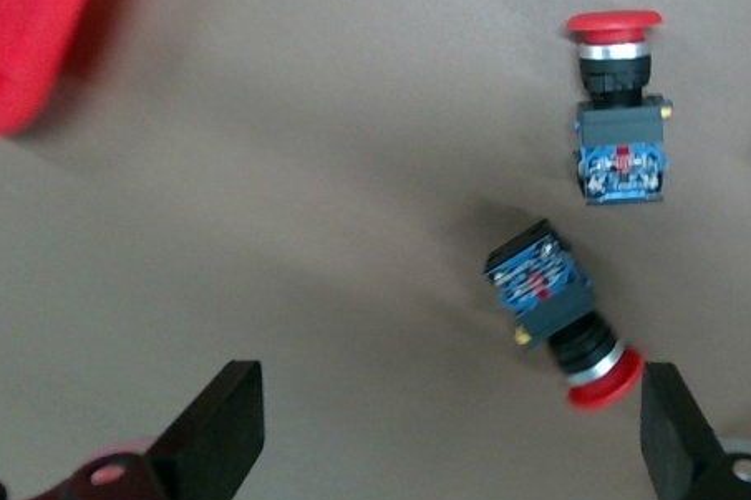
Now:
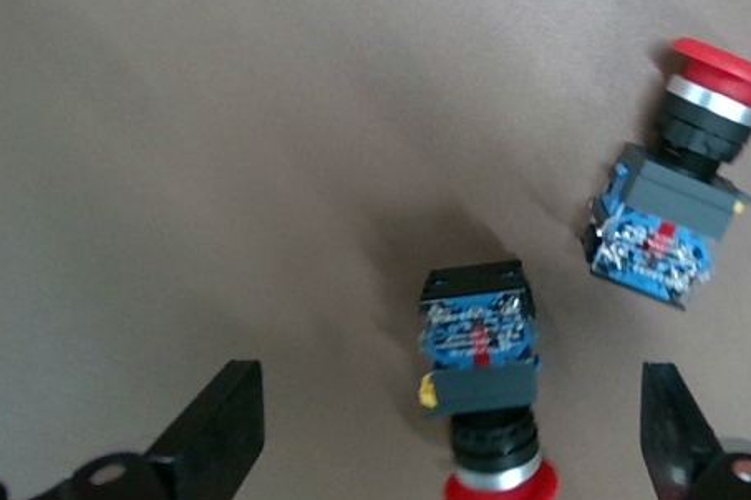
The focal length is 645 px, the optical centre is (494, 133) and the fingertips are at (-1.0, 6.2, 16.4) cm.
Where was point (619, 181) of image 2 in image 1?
[579, 133]
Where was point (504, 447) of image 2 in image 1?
[590, 346]
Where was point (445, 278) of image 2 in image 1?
[499, 253]
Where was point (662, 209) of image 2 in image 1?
[612, 139]
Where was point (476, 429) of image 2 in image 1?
[566, 343]
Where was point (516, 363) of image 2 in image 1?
[568, 286]
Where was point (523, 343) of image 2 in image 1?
[565, 271]
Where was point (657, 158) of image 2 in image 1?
[593, 106]
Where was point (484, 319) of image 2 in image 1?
[531, 267]
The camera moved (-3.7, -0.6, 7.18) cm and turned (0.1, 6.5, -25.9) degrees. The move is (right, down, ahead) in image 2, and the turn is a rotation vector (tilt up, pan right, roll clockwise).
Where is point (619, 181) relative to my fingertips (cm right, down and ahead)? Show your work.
In image 1: (579, 133)
Lens distortion: small
With the camera's turn undone = (579, 133) rotated by (-0.1, -6.5, 25.9) degrees = (499, 155)
Shift in x = 499 − 619 = -120 px
Pixels from centre = 499 − 494 = 5 px
Depth = (focal length × move right − pixels from centre × move ahead) / shift = (645 × (-3.7) − 5 × 7.18) / (-120) = (-2386.5 − 35.9) / (-120) = -2422.4 / (-120) = 20.2 cm
Right of the camera = (x − centre x) × depth / focal length = (619 − 494) × 20.2 / 645 = 3.9 cm
Down from the camera = (y − centre y) × depth / focal length = (181 − 133) × 20.2 / 645 = 1.5 cm
Offset = (right, down, depth) − fingertips = (3.9, 1.5, 20.2) − (-1.0, 6.2, 16.4) = (4.9, -4.7, 3.8) cm
Between the fingers? no
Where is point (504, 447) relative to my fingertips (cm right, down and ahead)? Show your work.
In image 1: (590, 346)
Lens distortion: small
With the camera's turn undone = (590, 346) rotated by (-0.1, -6.5, 25.9) degrees = (416, 351)
Shift in y = 351 − 447 = -96 px
Pixels from centre = 351 − 133 = 218 px
Depth = (focal length × move down − pixels from centre × move ahead) / shift = (645 × (-0.6) − 218 × 7.18) / (-96) = (-387 − 1565.24) / (-96) = -1952.24 / (-96) = 20.3 cm
Right of the camera ≈ 0.3 cm
Down from the camera ≈ 10.1 cm
Offset = (right, down, depth) − fingertips = (0.3, 10.1, 20.3) − (-1.0, 6.2, 16.4) = (1.3, 3.9, 3.9) cm
Between the fingers? no
